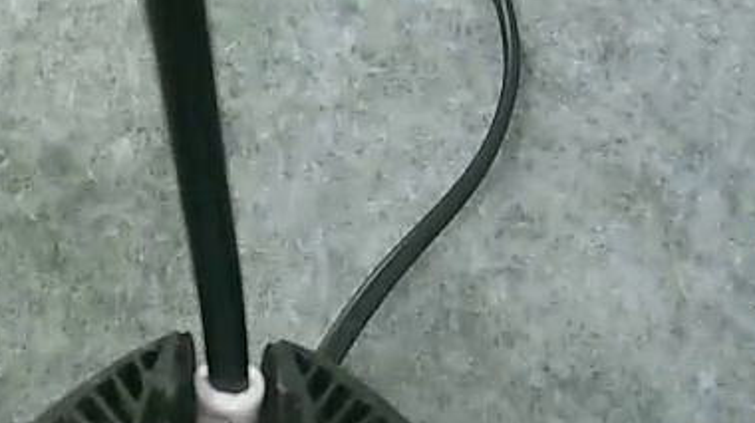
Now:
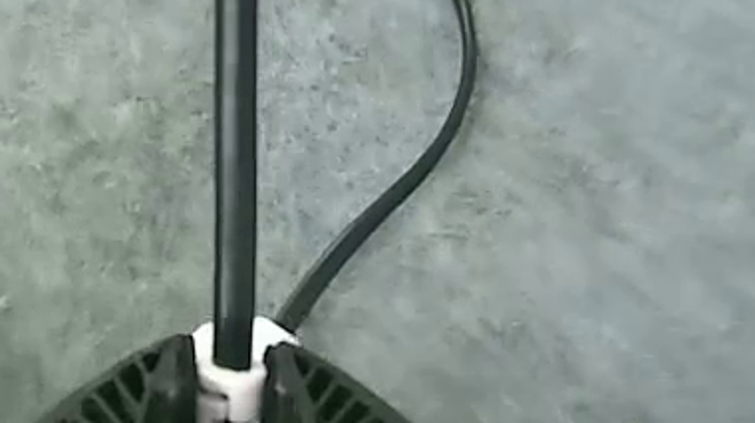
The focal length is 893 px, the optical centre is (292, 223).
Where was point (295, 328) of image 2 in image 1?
hidden
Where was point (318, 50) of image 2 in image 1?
[339, 64]
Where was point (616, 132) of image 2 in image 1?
[691, 138]
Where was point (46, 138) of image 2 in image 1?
[40, 181]
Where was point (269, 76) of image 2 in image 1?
[283, 97]
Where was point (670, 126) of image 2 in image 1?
[754, 127]
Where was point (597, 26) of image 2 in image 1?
[660, 16]
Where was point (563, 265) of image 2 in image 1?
[637, 298]
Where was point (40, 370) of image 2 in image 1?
out of view
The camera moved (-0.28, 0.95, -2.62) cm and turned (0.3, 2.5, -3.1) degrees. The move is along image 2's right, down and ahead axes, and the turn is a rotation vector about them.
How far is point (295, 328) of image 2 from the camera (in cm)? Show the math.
In image 1: hidden, so can't triangulate
Depth by eye: about 20.1 cm
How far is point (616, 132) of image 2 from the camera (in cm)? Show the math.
In image 1: (691, 138)
Lens distortion: small
With the camera's turn undone = (691, 138) rotated by (-0.3, -2.5, 3.1) degrees = (649, 164)
Disparity in x = 649 - 616 = 33 px
Pixels from centre = 649 - 292 = 357 px
Depth = (focal length * move right - pixels from centre * move ahead) / disparity = (893 * (-0.28) - 357 * (-2.62)) / 33 = (-250.04 - (-935.34)) / 33 = 685.3 / 33 = 20.8 cm
